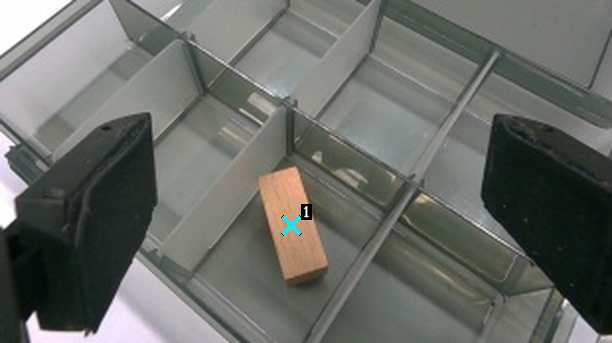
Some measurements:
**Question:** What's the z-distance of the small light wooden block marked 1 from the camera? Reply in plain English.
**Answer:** Maybe 14.0 cm.

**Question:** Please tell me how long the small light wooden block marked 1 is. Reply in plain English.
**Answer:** Roughly 3.6 cm at its longest.

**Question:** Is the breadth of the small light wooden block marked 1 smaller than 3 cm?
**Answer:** Yes

